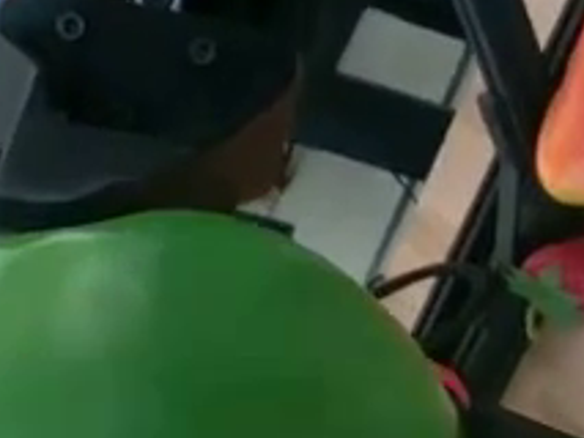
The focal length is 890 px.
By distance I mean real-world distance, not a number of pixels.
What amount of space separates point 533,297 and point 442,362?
7.3 cm

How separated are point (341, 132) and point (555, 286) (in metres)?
0.488

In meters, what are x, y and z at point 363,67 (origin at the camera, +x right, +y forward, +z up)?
(0.063, 0.927, 0.147)

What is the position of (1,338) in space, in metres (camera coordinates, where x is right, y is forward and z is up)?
(-0.029, 0.087, -0.012)

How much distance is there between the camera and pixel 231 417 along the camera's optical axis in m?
0.087

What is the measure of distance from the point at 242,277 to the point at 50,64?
0.252 ft

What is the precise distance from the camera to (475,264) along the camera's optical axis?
0.475 meters

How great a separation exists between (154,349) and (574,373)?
14.22 inches

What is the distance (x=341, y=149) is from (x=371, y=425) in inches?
31.86

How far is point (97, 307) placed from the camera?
0.090 m

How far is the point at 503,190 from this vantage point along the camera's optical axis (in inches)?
17.67

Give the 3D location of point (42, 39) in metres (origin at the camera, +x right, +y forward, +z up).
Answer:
(-0.045, 0.158, 0.033)

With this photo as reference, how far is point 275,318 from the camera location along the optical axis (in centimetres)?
9.6

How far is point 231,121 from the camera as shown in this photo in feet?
0.501

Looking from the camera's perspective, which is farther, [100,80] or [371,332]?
[100,80]

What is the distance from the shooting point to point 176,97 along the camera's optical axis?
15.5 centimetres

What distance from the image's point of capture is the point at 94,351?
0.285ft

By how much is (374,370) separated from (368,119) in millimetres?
794

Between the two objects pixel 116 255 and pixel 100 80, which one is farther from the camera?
pixel 100 80

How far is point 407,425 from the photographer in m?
0.097
